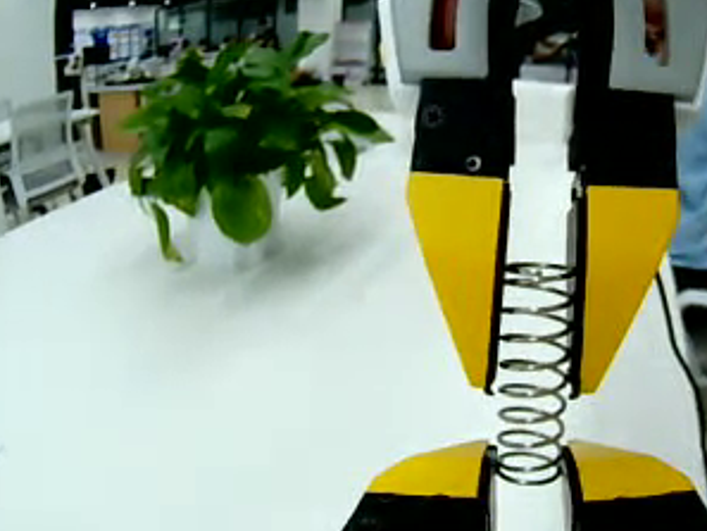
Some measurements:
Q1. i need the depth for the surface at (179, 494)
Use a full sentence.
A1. The camera is separated from the surface at (179, 494) by 35.4 centimeters.

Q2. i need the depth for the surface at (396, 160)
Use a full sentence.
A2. The camera is separated from the surface at (396, 160) by 118.0 centimeters.

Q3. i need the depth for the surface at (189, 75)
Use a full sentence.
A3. The camera is separated from the surface at (189, 75) by 61.8 centimeters.

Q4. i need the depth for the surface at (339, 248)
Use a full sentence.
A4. The camera is separated from the surface at (339, 248) by 74.5 centimeters.

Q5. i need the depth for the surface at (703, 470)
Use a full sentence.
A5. The camera is separated from the surface at (703, 470) by 30.0 centimeters.

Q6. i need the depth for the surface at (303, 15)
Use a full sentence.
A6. The camera is separated from the surface at (303, 15) by 568.2 centimeters.

